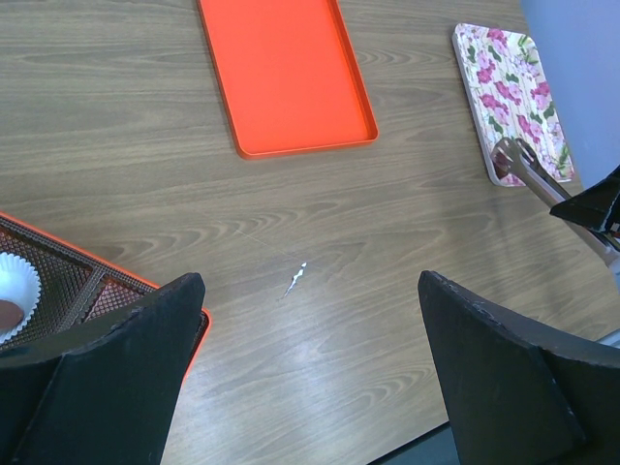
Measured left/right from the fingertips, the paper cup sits twenty-four centimetres to the left.
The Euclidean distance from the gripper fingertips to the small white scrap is thirty centimetres.
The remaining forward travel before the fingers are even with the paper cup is nine centimetres.
